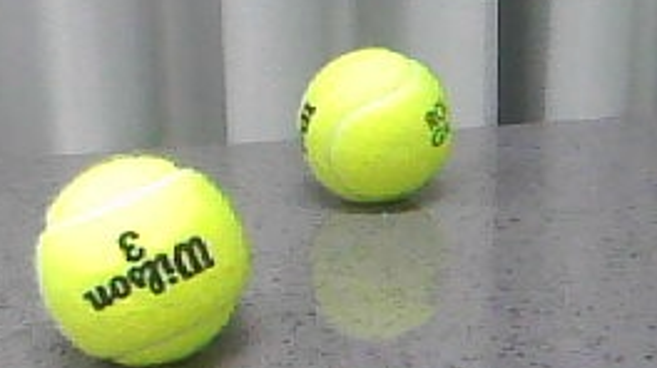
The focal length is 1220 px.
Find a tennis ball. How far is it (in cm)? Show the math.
Pixel: (145, 259)
Edge pixels: (43, 231), (239, 290)
Apparent span = sqrt((239 - 43)**2 + (290 - 231)**2) = 205 px
Physical span ~ 6.4 cm
Depth = focal length * physical span / apparent span = 1220 * 6.4 / 205 = 38.1 cm
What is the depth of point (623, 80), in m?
0.672
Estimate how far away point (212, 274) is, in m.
0.374
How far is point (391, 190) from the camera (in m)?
0.535
